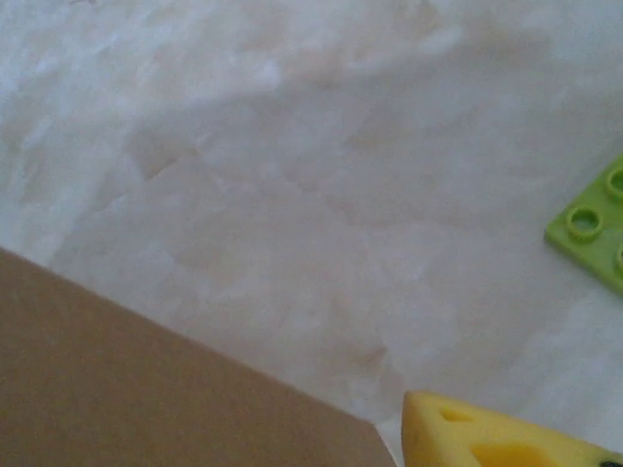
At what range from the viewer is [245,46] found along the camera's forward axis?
23.8cm

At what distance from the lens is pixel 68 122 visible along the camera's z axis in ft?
0.903

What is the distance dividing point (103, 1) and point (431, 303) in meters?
0.292

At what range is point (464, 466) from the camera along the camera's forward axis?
0.063m

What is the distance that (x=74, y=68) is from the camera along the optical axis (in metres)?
0.294

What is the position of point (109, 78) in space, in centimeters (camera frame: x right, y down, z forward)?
(-11.8, -9.0, 27.5)

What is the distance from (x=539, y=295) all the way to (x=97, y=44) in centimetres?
28.7

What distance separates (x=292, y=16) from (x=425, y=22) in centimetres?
6.9

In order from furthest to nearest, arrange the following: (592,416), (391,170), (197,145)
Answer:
(197,145), (391,170), (592,416)

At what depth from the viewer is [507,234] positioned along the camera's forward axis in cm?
15.5

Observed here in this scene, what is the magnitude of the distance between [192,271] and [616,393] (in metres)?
0.156

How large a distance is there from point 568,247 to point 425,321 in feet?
0.161

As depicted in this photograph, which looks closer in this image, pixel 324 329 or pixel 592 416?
pixel 592 416

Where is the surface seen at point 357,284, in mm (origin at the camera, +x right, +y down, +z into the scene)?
(17, 18, 170)

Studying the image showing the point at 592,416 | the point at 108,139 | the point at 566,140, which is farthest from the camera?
the point at 108,139

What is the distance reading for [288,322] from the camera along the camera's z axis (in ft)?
0.573

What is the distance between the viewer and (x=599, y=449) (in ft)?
0.219

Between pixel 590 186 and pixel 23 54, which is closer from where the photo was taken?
pixel 590 186

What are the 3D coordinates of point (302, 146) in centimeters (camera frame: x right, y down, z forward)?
(-0.4, -3.7, 20.2)

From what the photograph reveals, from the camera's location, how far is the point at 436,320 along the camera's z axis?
154mm

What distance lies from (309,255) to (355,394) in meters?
0.054

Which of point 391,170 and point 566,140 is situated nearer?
point 566,140

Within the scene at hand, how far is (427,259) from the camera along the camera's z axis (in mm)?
163
